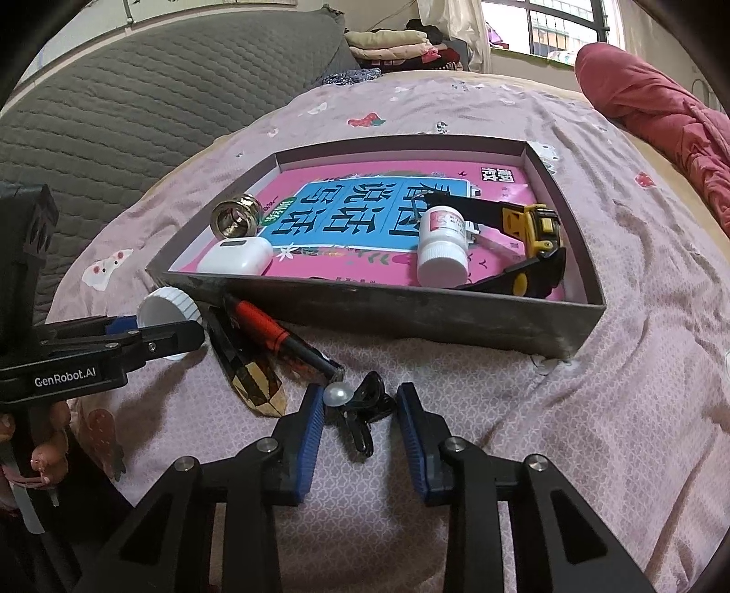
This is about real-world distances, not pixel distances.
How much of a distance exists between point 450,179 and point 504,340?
176mm

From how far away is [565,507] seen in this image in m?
0.045

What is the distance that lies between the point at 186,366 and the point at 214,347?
0.096ft

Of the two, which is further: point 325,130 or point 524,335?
point 325,130

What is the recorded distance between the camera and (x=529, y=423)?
0.313 feet

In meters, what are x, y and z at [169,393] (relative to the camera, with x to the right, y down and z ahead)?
(-0.125, 0.048, 0.145)

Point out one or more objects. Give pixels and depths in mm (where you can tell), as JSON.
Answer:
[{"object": "grey quilted headboard", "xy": [114, 114]}, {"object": "yellow watch", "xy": [539, 237], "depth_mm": 102}, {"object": "pearl", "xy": [361, 406], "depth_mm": 114}, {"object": "white pill bottle", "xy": [443, 242], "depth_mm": 127}, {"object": "red lighter", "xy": [278, 338], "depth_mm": 133}]

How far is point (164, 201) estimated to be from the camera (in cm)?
37.2

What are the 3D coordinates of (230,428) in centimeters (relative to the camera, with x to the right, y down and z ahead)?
(-7.0, 5.7, 12.8)

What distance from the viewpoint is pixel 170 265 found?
0.205 metres

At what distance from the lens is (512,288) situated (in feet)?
0.354

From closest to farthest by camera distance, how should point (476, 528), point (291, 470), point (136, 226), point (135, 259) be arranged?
point (476, 528)
point (291, 470)
point (135, 259)
point (136, 226)

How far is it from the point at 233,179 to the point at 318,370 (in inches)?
14.00

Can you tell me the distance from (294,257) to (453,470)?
16.4cm

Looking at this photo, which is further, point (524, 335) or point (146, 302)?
point (146, 302)

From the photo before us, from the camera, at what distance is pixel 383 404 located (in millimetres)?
118

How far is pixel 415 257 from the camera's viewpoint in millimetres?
163

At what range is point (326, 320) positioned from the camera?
144 millimetres
